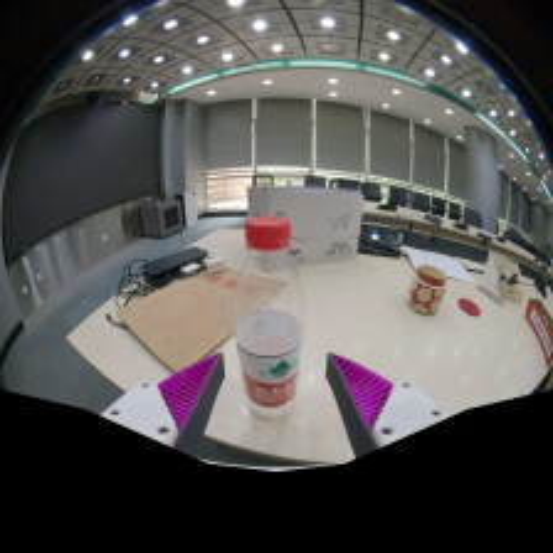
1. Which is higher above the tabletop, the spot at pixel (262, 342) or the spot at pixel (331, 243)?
the spot at pixel (262, 342)
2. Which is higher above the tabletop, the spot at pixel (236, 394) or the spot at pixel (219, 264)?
the spot at pixel (219, 264)
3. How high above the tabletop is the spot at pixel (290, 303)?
~16.6 centimetres
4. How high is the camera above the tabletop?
~25.4 centimetres
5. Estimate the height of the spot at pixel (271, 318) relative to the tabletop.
~15.6 centimetres
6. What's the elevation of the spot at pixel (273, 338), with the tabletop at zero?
~13.9 centimetres
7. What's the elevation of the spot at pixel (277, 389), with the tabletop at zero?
~7.1 centimetres
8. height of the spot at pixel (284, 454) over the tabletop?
~0.0 centimetres
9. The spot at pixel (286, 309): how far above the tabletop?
~16.2 centimetres
